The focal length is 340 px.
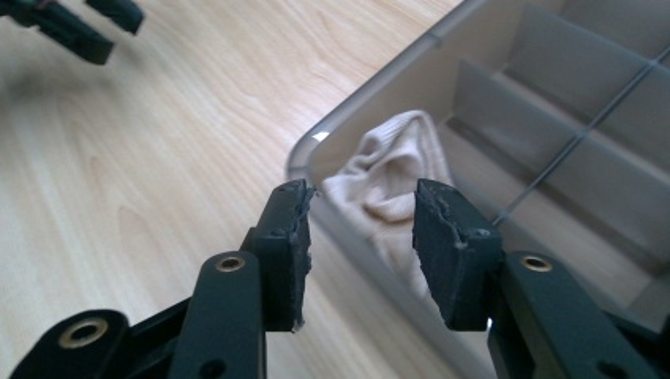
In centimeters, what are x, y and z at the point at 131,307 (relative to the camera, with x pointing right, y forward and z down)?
(-13.1, 22.1, 7.7)

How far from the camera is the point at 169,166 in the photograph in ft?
0.85

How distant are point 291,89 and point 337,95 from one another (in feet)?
0.12

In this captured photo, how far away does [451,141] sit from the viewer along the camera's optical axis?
0.754 ft

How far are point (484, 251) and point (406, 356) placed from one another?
0.14 meters

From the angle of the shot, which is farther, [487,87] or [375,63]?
[375,63]

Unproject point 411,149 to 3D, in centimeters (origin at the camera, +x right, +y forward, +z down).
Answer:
(3.6, 16.2, -1.9)

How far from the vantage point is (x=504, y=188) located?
0.21 metres

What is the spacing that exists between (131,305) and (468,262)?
227 mm

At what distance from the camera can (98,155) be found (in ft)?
0.91

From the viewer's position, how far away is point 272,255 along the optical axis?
2.86 inches

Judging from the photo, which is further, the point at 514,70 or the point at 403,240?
the point at 514,70

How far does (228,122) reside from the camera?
26.8 cm

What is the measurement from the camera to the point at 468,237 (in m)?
0.07

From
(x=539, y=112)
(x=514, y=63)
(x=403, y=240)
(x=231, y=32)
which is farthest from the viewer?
(x=231, y=32)

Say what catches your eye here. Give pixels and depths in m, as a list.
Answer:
- dividers (552, 135): 0.179 m

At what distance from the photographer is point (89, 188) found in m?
0.27

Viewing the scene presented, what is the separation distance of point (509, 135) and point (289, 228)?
0.18 m
